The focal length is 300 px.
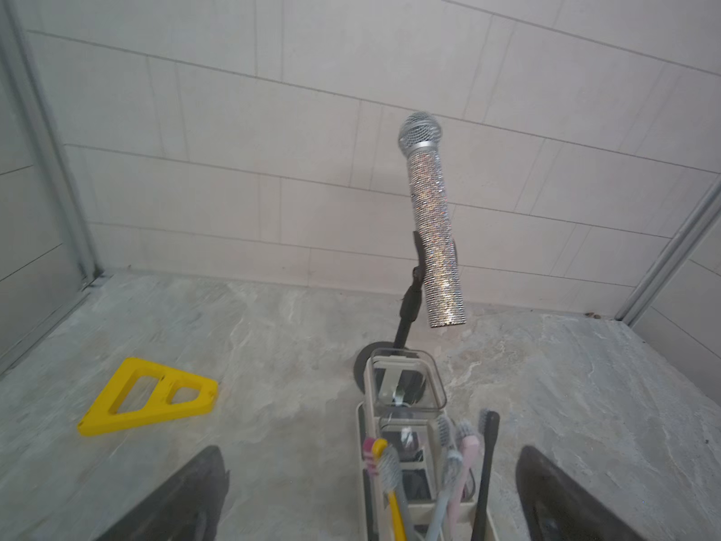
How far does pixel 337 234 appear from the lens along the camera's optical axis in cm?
58.1

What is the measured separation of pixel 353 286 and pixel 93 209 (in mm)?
466

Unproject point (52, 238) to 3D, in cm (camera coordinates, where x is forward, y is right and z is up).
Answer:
(48.4, -47.1, 4.6)

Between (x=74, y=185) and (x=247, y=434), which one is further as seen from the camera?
(x=74, y=185)

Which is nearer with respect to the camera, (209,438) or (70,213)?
(209,438)

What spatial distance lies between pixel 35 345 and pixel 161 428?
22.7 centimetres

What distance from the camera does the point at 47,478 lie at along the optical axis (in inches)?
11.36

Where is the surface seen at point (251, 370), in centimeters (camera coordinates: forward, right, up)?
(41.9, -15.0, -13.0)

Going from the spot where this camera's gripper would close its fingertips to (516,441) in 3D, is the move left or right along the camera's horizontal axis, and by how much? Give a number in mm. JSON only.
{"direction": "right", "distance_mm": 203}

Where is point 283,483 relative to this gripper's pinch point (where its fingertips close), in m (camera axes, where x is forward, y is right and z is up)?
(0.217, -0.084, -0.154)

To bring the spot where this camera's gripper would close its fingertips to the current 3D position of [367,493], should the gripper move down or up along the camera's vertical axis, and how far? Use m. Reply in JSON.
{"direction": "down", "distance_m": 0.165}

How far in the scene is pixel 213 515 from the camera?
85 mm

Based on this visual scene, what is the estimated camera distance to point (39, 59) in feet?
1.42

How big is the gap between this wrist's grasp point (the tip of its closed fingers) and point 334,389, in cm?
33.8

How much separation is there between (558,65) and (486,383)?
473 mm

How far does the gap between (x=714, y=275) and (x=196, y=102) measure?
0.98 metres

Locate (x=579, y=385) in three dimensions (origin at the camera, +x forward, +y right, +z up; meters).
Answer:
(0.483, 0.366, -0.180)

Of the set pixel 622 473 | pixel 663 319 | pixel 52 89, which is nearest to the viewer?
pixel 622 473

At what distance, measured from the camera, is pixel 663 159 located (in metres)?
0.55

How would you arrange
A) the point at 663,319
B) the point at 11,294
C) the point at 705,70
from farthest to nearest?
the point at 663,319 > the point at 705,70 > the point at 11,294

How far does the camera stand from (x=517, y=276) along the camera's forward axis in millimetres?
652

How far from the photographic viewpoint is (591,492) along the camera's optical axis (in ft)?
1.12

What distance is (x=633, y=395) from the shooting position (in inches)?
19.10

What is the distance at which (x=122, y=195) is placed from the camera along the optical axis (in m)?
0.53

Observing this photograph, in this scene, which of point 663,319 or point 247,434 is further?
point 663,319

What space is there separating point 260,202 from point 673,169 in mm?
766

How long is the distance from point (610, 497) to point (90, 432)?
0.59m
